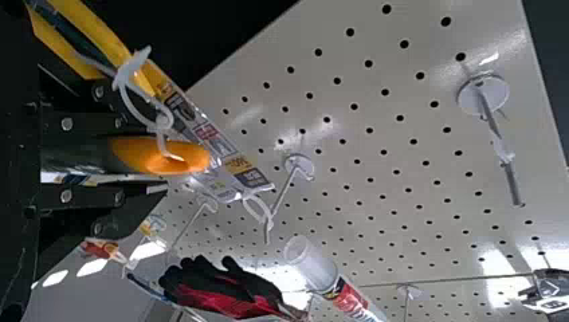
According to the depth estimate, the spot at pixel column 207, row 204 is 422 millimeters from the camera.
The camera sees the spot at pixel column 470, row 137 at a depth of 250 millimeters.
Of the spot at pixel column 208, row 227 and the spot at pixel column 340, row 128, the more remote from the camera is the spot at pixel column 208, row 227.
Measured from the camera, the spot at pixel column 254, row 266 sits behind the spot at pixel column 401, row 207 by 197 millimeters.
